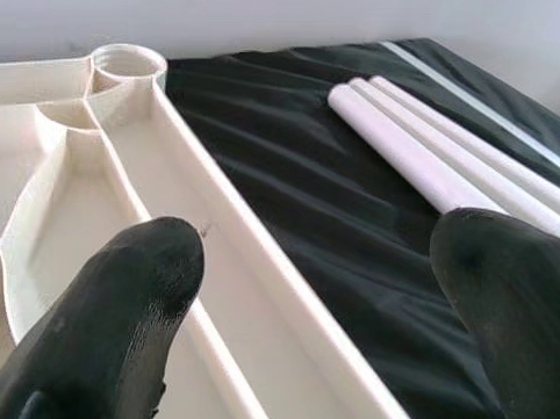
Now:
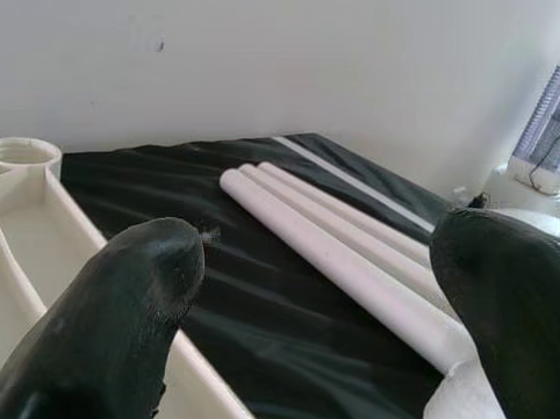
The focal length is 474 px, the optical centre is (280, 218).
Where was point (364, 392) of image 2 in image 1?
hidden
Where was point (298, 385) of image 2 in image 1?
[418, 342]
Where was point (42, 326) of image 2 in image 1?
on the gripper
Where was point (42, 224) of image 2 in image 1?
[151, 143]
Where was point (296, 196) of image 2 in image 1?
[415, 122]
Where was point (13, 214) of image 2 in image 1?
[125, 130]
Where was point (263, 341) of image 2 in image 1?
[380, 289]
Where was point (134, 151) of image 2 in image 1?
[236, 58]
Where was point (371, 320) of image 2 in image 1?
hidden
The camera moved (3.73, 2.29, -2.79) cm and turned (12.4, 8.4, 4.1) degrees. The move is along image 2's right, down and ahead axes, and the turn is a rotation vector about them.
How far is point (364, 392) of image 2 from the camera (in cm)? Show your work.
In image 1: hidden, so can't triangulate
Estimated depth ~ 29.5 cm
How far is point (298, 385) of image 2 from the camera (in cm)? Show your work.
In image 1: (418, 342)
Lens distortion: small
Corrected for the turn = (418, 342) rotated by (-12.4, -8.4, -4.1) degrees = (366, 445)
Disparity in x = 366 - 298 = 68 px
Pixels from centre = 366 - 280 = 86 px
Depth = (focal length * move right - pixels from centre * move ahead) / disparity = (474 * 3.73 - 86 * (-2.79)) / 68 = (1768.02 - (-239.94)) / 68 = 2007.96 / 68 = 29.5 cm
